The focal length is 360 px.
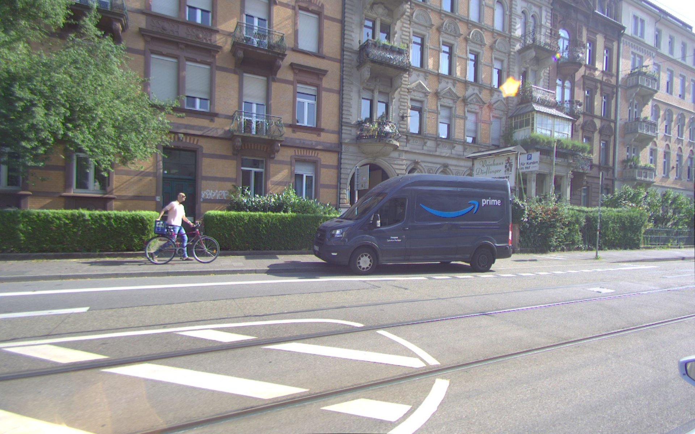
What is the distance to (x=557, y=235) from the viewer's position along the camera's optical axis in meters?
17.1

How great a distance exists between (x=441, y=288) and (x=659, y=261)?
12983 mm

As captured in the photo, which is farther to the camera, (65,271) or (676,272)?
(676,272)

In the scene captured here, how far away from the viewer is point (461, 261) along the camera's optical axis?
12.3 m

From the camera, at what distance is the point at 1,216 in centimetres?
881

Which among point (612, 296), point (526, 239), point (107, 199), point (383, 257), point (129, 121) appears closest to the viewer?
point (612, 296)

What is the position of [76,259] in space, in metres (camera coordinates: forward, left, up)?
(9.18, 7.04, -0.99)

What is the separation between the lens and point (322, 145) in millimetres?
17946

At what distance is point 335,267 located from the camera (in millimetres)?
9754

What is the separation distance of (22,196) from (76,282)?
8.97 meters

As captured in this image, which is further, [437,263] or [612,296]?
[437,263]

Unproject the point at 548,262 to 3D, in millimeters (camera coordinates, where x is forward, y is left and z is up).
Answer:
(13046, -7262, -1506)

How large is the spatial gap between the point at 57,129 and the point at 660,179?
1760 inches

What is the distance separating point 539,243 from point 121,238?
16.7 meters

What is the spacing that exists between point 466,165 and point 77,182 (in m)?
20.1

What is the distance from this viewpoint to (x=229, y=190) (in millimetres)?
15991

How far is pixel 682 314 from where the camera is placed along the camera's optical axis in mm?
6064

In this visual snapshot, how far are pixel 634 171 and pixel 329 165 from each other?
2761 cm

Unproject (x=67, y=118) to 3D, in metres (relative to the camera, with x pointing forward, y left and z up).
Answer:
(9.12, 7.23, 2.48)

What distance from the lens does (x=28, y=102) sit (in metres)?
8.39

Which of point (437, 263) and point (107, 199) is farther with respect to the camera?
point (107, 199)

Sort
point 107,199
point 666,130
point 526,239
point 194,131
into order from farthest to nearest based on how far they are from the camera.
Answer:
point 666,130 → point 526,239 → point 194,131 → point 107,199

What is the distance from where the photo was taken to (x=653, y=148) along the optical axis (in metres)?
33.3
